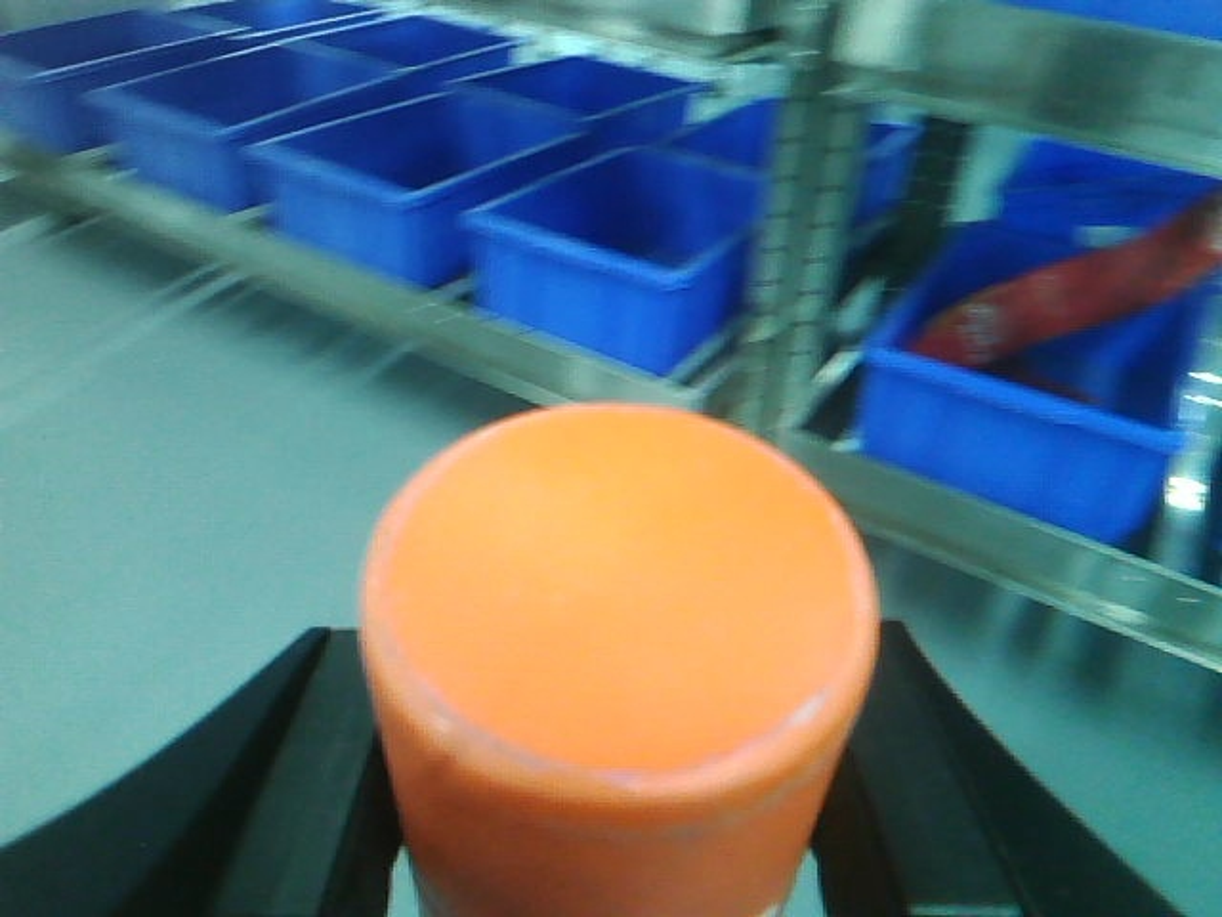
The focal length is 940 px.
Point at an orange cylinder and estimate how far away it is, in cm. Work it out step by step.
Position in the image: (621, 633)
Edges: (363, 660), (875, 660)
Size in the image = 875 − 363 = 512 px
Actual size ≈ 4.6 cm
Distance from the camera = focal length × actual size / size in the image = 940 × 4.6 / 512 = 8.4 cm
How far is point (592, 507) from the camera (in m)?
0.10
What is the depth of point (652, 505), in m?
0.10
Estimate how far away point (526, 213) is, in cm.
140.3
